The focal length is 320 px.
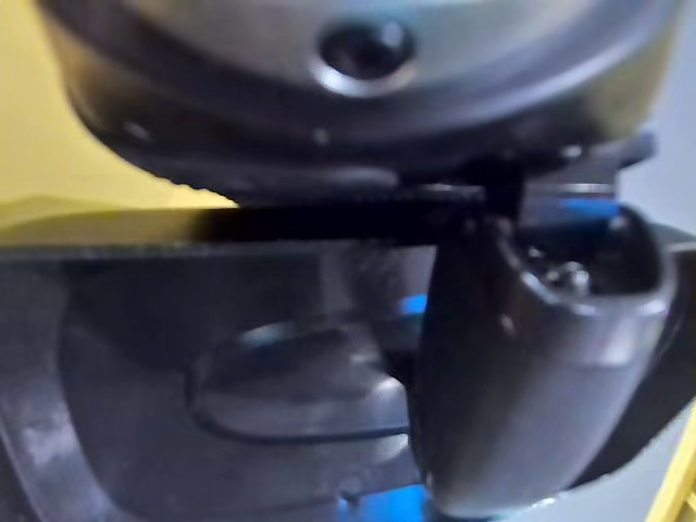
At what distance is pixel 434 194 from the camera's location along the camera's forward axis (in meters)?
0.065

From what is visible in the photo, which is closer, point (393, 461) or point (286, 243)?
point (286, 243)

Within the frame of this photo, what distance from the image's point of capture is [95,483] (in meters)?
0.128

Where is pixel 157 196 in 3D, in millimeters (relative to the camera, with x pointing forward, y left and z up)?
(152, 96, 39)

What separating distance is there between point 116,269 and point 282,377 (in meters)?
0.056

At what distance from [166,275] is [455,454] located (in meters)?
0.088

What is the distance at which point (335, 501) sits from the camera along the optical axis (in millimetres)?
123

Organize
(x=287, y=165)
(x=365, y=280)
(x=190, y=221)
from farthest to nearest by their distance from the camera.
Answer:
(x=365, y=280) → (x=190, y=221) → (x=287, y=165)

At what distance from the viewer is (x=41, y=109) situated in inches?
3.90

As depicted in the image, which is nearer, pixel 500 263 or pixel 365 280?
pixel 500 263

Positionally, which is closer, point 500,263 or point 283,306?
point 500,263

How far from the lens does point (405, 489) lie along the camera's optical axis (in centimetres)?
13.3

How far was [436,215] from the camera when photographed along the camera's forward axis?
7.1 centimetres

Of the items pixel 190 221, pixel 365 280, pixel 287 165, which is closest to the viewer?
pixel 287 165

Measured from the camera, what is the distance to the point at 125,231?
6.3cm

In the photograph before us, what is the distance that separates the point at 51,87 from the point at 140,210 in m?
0.069

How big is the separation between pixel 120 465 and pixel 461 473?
9.9 cm

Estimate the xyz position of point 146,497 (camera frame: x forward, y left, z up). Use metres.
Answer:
(0.134, 0.090, -0.091)

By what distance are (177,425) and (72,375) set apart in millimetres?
30

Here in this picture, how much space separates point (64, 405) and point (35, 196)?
0.065 m

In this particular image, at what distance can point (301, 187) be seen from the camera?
0.054m

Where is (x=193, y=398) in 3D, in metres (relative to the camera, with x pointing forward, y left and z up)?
(0.093, 0.049, -0.035)

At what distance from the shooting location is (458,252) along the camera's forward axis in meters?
0.066
